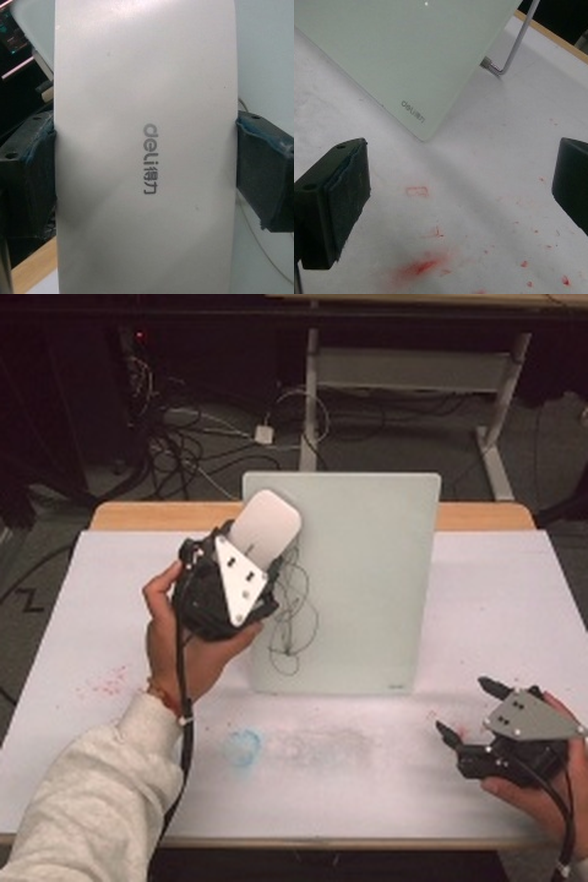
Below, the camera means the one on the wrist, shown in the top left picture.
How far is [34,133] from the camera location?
0.085 meters

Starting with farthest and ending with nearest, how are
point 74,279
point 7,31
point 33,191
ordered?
point 7,31, point 74,279, point 33,191

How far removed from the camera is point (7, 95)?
153.4cm

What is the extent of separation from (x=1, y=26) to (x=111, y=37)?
149.6cm

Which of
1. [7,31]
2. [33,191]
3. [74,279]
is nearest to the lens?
[33,191]

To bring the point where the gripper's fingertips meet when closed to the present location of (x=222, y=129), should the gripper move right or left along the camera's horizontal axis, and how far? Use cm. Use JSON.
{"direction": "right", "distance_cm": 3.0}

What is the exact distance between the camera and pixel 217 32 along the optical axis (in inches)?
3.92

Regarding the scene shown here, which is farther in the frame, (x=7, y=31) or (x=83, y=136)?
(x=7, y=31)

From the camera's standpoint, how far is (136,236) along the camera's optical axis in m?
0.097

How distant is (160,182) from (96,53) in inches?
2.07

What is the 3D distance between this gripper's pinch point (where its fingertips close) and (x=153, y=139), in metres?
0.012

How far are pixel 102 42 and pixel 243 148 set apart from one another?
0.209 ft

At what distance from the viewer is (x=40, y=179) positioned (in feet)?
0.266

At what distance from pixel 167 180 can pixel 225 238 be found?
3.1 centimetres

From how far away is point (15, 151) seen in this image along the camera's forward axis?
0.244ft

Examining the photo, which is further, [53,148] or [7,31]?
[7,31]

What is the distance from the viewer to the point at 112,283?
0.321 ft

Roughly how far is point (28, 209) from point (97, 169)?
0.028 meters

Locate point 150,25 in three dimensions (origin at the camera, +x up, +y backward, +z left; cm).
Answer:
(4.5, -9.7, -0.1)

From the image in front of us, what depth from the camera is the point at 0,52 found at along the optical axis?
1330 millimetres

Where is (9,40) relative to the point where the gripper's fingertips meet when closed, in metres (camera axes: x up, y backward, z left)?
(0.541, -1.197, 0.700)

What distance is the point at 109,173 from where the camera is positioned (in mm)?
96

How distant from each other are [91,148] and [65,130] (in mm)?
11

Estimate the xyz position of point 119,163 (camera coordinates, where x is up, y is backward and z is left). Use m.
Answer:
(-0.006, -0.096, 0.010)

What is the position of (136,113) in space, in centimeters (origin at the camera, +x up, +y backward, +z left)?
(1.2, -9.6, 0.4)

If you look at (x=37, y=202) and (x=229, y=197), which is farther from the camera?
(x=229, y=197)

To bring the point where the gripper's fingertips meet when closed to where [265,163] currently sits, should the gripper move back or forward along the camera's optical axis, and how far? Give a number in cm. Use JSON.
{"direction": "back", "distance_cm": 2.2}
